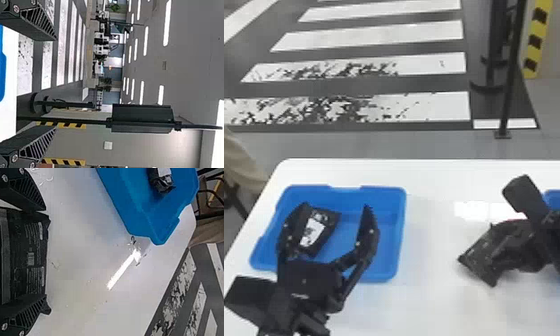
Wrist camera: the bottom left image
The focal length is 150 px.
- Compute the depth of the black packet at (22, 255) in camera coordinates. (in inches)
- It's about 7.3 inches away.
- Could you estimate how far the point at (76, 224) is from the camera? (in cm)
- 25.5 centimetres from the camera.
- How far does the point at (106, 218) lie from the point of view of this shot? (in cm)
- 30.3 centimetres or so.
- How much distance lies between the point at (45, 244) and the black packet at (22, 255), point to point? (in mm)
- Approximately 35 millimetres.
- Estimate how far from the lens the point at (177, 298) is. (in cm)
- Approximately 218.2 centimetres.
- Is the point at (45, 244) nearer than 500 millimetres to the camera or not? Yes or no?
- Yes.
